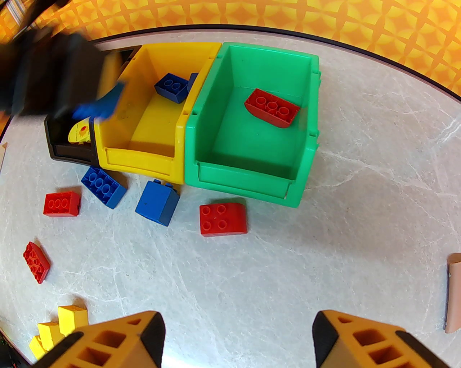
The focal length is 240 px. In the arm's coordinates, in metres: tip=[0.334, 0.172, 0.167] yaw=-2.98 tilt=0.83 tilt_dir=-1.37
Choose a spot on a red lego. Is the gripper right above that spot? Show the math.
Red lego: pixel (223, 219)
Going straight down, the gripper lands at: (241, 295)
Offset right in the picture: about -0.017 m
Offset up in the picture: about 0.080 m
Picture right, in the arm's axes = (cos(yaw), sin(yaw)) = (cos(-2.98), sin(-2.98)) = (-0.987, -0.161)
Picture up, in the arm's axes = (-sin(yaw), cos(yaw)) = (0.161, -0.987)
Move = offset right * picture right + offset up * picture up = -0.017 * (-0.987, -0.161) + 0.080 * (0.161, -0.987) = (0.030, -0.076) m
New position = tip + move = (0.334, 0.172) + (0.030, -0.076) = (0.364, 0.096) m
Length of the move = sqrt(0.030^2 + (-0.076)^2) = 0.082 m
Lined up (within 0.02 m)? 0.082 >= 0.02, so no
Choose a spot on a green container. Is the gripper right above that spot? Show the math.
Green container: pixel (237, 153)
Going straight down, the gripper lands at: (241, 295)
Offset right in the picture: about -0.001 m
Offset up in the picture: about 0.161 m
Picture right, in the arm's axes = (cos(yaw), sin(yaw)) = (cos(-2.98), sin(-2.98)) = (-0.987, -0.161)
Picture up, in the arm's axes = (-sin(yaw), cos(yaw)) = (0.161, -0.987)
Move = offset right * picture right + offset up * picture up = -0.001 * (-0.987, -0.161) + 0.161 * (0.161, -0.987) = (0.027, -0.159) m
New position = tip + move = (0.334, 0.172) + (0.027, -0.159) = (0.361, 0.013) m
Length of the move = sqrt(0.027^2 + (-0.159)^2) = 0.161 m
Lined up (within 0.02 m)? 0.161 >= 0.02, so no
